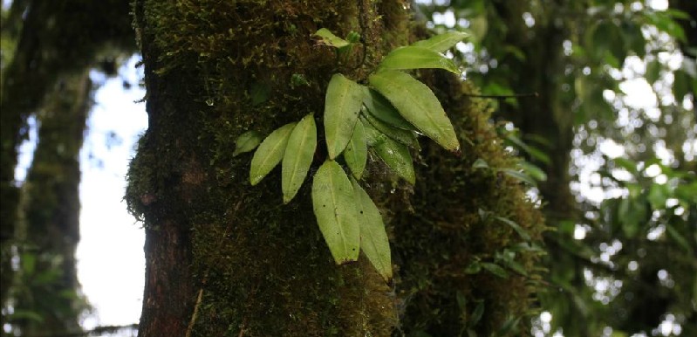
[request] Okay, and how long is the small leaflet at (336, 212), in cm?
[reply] Looks like 8.5 cm.
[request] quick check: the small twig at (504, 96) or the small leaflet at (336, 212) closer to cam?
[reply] It looks like the small leaflet is nearer.
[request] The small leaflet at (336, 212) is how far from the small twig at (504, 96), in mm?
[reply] That's roughly 386 mm.
